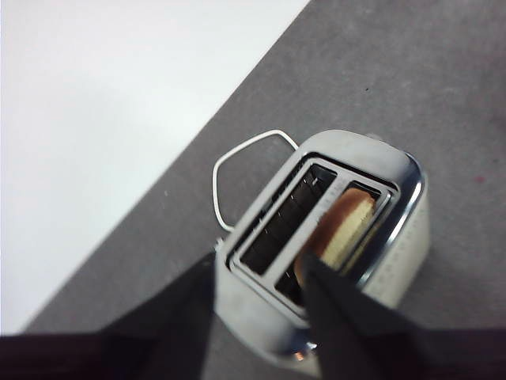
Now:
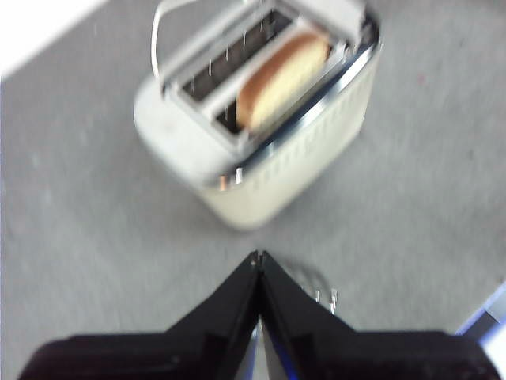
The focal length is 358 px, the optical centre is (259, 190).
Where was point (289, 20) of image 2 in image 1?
[330, 174]
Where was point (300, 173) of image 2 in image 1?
hidden
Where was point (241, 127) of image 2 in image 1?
[304, 291]
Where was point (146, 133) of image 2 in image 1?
[218, 309]
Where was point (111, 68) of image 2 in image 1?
[182, 223]
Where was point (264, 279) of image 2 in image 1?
on the gripper
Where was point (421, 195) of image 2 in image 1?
out of view
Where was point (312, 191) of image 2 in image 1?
hidden
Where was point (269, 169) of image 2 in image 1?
hidden
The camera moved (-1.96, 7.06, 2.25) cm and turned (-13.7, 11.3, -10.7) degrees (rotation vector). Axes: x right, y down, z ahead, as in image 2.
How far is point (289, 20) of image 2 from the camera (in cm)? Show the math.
Same point in image 1: (330, 174)
Lens distortion: small
With the camera's turn undone = (330, 174) rotated by (13.7, -11.3, 10.7) degrees = (270, 94)
Disparity in y = 94 - 20 = 74 px
Pixels from centre = 94 - 190 = -96 px
Depth = (focal length × move down - pixels from centre × move ahead) / disparity = (358 × 7.06 - (-96) × 2.25) / 74 = (2527.48 - (-216)) / 74 = 2743.48 / 74 = 37.1 cm
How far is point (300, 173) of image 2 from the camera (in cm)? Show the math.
Same point in image 1: hidden, so can't triangulate
Depth ≈ 41.8 cm
